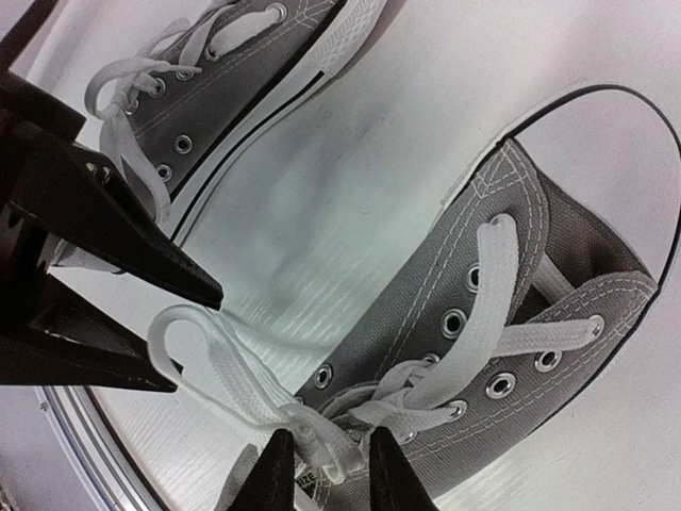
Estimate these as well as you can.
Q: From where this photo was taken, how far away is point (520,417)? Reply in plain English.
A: Looking through the camera, point (520,417) is about 9.9 centimeters away.
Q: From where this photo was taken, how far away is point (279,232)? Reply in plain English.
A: Looking through the camera, point (279,232) is about 18.1 centimeters away.
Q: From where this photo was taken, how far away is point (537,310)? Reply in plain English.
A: Looking through the camera, point (537,310) is about 9.5 centimeters away.
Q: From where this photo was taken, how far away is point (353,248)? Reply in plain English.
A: Looking through the camera, point (353,248) is about 16.6 centimeters away.
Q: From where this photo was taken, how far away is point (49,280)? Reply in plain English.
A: Looking through the camera, point (49,280) is about 12.4 centimeters away.
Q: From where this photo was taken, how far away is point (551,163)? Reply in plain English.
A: Looking through the camera, point (551,163) is about 9.6 centimeters away.
